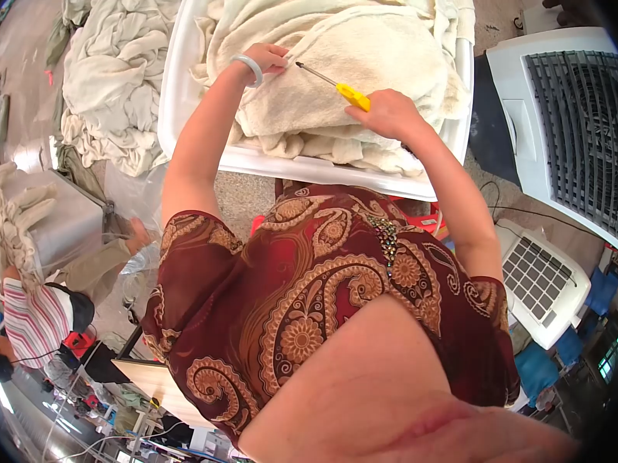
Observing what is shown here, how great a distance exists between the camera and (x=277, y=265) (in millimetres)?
226

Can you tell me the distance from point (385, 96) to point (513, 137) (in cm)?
97.4

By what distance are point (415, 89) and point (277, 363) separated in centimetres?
44.9

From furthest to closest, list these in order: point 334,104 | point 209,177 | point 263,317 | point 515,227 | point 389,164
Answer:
point 515,227 → point 389,164 → point 334,104 → point 209,177 → point 263,317

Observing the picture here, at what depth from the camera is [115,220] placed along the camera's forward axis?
134.9cm

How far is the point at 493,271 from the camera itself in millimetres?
220

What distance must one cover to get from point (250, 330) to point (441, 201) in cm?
28.8

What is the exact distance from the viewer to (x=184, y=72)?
1.368 ft

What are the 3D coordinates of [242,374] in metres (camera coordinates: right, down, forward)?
(-0.044, 0.100, 0.138)

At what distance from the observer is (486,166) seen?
1130mm

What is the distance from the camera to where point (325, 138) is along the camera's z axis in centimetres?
53.7

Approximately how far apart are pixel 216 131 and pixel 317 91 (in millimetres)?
195

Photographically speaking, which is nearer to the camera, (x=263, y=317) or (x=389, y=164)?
(x=263, y=317)

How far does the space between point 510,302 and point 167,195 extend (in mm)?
1605

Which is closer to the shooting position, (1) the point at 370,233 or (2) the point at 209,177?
(1) the point at 370,233

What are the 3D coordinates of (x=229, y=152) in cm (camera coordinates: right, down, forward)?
(-17.7, -17.6, 48.8)

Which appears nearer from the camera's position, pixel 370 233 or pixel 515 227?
pixel 370 233

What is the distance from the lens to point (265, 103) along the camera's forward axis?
404mm

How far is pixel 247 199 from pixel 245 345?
126.1cm

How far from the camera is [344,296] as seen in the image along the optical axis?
0.19 metres

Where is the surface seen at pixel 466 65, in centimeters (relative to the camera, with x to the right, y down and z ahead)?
(43.3, -43.2, 40.8)

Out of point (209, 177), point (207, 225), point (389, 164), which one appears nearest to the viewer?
point (207, 225)

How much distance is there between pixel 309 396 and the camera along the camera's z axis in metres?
0.13
